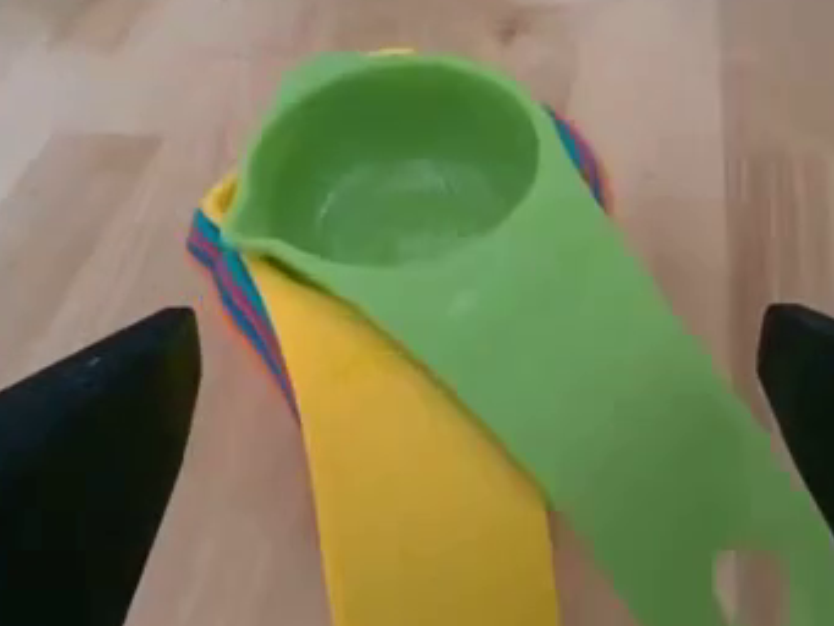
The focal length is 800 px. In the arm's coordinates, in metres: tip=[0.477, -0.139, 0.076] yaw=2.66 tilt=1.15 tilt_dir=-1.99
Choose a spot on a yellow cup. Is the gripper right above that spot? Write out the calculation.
Yellow cup: pixel (404, 478)
Where the gripper would land: (484, 405)
Offset right in the picture ≈ -0.012 m
Offset up in the picture ≈ -0.009 m
Picture right, in the arm's axes = (cos(yaw), sin(yaw)) = (cos(2.66), sin(2.66)) = (-0.886, 0.463)
Picture up, in the arm's axes = (-sin(yaw), cos(yaw)) = (-0.463, -0.886)
Move = offset right × picture right + offset up × picture up = -0.012 × (-0.886, 0.463) + (-0.009) × (-0.463, -0.886) = (0.015, 0.002) m
Goal = tip + move = (0.477, -0.139) + (0.015, 0.002) = (0.492, -0.137) m
Length of the move = √(0.015² + 0.002²) = 0.015 m
Lined up (within 0.02 m)? 0.015 < 0.02, so yes
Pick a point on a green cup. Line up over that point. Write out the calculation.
Green cup: pixel (397, 206)
Where the gripper would land: (484, 405)
Offset right in the picture ≈ -0.016 m
Offset up in the picture ≈ 0.061 m
Picture right, in the arm's axes = (cos(yaw), sin(yaw)) = (cos(2.66), sin(2.66)) = (-0.886, 0.463)
Picture up, in the arm's axes = (-sin(yaw), cos(yaw)) = (-0.463, -0.886)
Move = offset right × picture right + offset up × picture up = -0.016 × (-0.886, 0.463) + 0.061 × (-0.463, -0.886) = (-0.014, -0.061) m
Goal = tip + move = (0.477, -0.139) + (-0.014, -0.061) = (0.463, -0.200) m
Length of the move = √((-0.014)² + (-0.061)²) = 0.063 m
Lined up before the move (within 0.02 m)? 0.063 ≥ 0.02, so no
